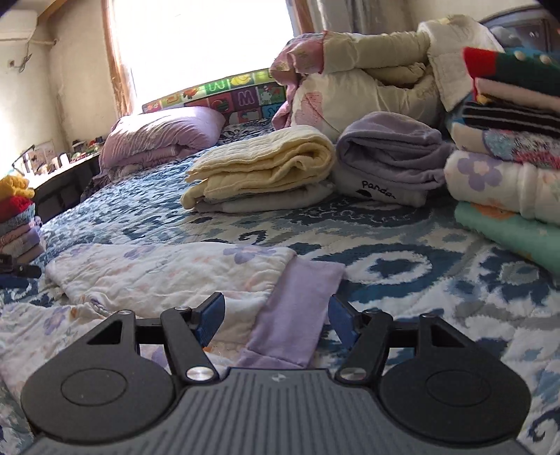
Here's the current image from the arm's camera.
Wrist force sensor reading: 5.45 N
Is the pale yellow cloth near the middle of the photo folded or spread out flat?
The pale yellow cloth is folded.

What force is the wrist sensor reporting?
The wrist sensor is reporting a force of 5.45 N.

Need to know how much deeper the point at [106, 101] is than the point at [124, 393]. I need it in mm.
~1451 mm.

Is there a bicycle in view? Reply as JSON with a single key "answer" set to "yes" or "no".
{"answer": "no"}

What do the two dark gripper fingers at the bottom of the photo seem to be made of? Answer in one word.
Plastic

